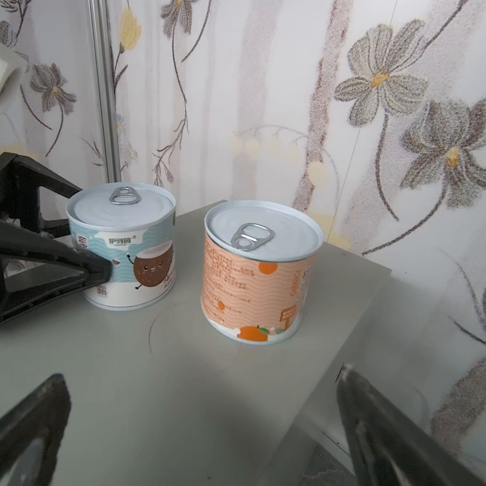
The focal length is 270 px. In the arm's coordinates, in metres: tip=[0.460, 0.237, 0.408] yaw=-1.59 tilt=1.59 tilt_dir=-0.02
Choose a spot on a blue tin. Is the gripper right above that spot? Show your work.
Blue tin: pixel (128, 252)
Where the gripper would land: (192, 475)
Error right in the picture ≈ -0.045 m
Error up in the picture ≈ 0.090 m
Picture right, in the arm's axes = (cos(yaw), sin(yaw)) = (cos(-1.59), sin(-1.59)) = (-0.019, -1.000)
Picture up, in the arm's axes = (-sin(yaw), cos(yaw)) = (1.000, -0.019)
Move = error right × picture right + error up × picture up = -0.045 × (-0.019, -1.000) + 0.090 × (1.000, -0.019) = (0.091, 0.043) m
Target = tip + move = (0.460, 0.237) + (0.091, 0.043) = (0.551, 0.280) m
Length of the move = √(0.091² + 0.043²) = 0.101 m
Lined up (within 0.02 m)? 0.101 ≥ 0.02, so no
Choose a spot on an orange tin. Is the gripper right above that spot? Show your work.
Orange tin: pixel (258, 273)
Where the gripper would land: (192, 475)
Error right in the picture ≈ 0.033 m
Error up in the picture ≈ 0.066 m
Picture right, in the arm's axes = (cos(yaw), sin(yaw)) = (cos(-1.59), sin(-1.59)) = (-0.019, -1.000)
Picture up, in the arm's axes = (-sin(yaw), cos(yaw)) = (1.000, -0.019)
Move = error right × picture right + error up × picture up = 0.033 × (-0.019, -1.000) + 0.066 × (1.000, -0.019) = (0.065, -0.034) m
Target = tip + move = (0.460, 0.237) + (0.065, -0.034) = (0.525, 0.203) m
Length of the move = √(0.065² + (-0.034)²) = 0.073 m
Lined up (within 0.02 m)? 0.073 ≥ 0.02, so no
